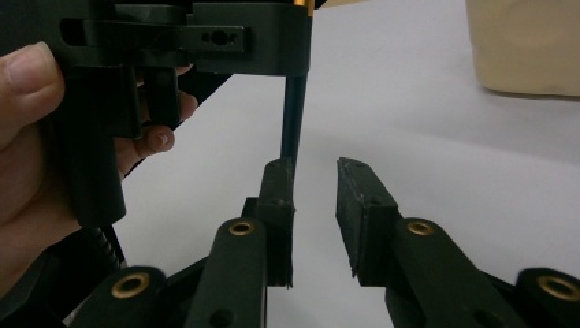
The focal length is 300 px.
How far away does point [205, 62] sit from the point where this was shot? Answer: The depth of point [205, 62] is 4.1 inches.
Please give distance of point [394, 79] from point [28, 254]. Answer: The 3D distance between point [394, 79] and point [28, 254] comes to 12.2 inches.
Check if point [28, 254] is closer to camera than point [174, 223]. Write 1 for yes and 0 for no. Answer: 1
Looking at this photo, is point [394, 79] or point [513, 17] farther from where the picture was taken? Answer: Checking point [394, 79] against point [513, 17], the farther from the camera turns out to be point [394, 79].
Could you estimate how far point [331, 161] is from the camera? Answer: From the viewpoint of this photo, point [331, 161] is 10.5 inches away.
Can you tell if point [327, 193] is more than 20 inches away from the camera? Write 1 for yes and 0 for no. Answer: 0
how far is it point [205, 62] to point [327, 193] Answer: The vector from point [205, 62] to point [327, 193] has a length of 6.4 inches.
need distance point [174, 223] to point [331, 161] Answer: The Euclidean distance from point [174, 223] to point [331, 161] measures 7.4 inches.
